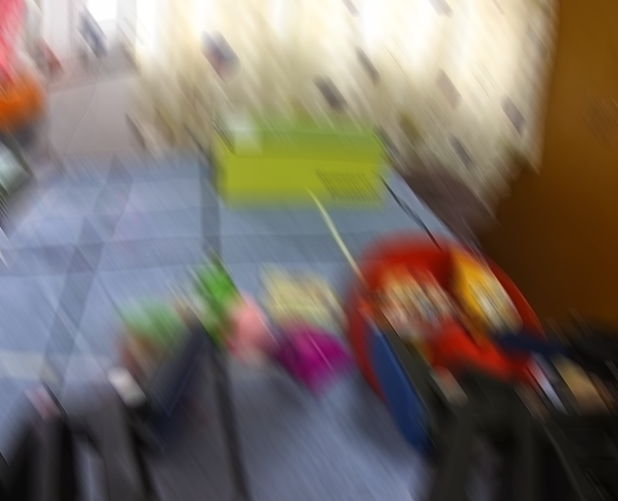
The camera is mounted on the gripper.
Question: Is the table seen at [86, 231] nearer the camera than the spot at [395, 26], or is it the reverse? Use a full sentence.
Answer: Out of the table seen at [86, 231] and the spot at [395, 26], closest to the camera is the table seen at [86, 231].

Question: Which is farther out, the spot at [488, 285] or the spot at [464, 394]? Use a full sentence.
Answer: In terms of distance to the camera, between the spot at [488, 285] and the spot at [464, 394] the larger belongs to the spot at [488, 285].

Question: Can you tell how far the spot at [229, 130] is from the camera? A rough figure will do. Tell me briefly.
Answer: The spot at [229, 130] sits 397 mm from the camera.

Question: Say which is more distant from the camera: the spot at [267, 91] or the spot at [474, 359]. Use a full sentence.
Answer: Comparing the spot at [474, 359] and the spot at [267, 91], the more distant object is the spot at [267, 91].

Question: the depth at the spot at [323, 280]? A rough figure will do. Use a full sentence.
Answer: Along the camera's viewing axis, the spot at [323, 280] is 350 mm out.

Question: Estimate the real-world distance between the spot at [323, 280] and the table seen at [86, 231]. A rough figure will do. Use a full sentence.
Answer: The Euclidean distance from the spot at [323, 280] to the table seen at [86, 231] measures 329 mm.

